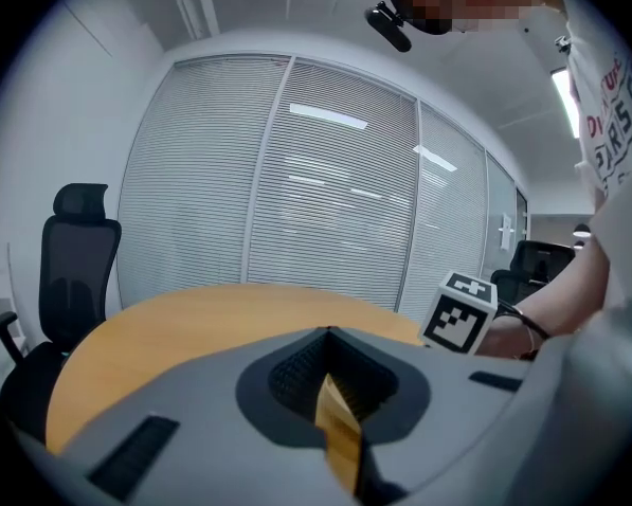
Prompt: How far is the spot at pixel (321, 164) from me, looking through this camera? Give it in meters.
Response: 0.833

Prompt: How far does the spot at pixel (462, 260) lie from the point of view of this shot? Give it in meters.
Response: 1.072

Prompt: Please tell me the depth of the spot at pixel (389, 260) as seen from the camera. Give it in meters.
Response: 0.967

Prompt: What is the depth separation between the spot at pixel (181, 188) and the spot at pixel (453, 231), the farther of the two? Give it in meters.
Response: 0.296

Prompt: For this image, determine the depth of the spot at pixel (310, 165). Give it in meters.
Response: 0.826

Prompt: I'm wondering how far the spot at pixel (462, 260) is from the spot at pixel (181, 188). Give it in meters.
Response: 2.094

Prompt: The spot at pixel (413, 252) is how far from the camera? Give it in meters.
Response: 0.975

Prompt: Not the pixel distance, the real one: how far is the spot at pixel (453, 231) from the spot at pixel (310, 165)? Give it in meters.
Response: 1.189

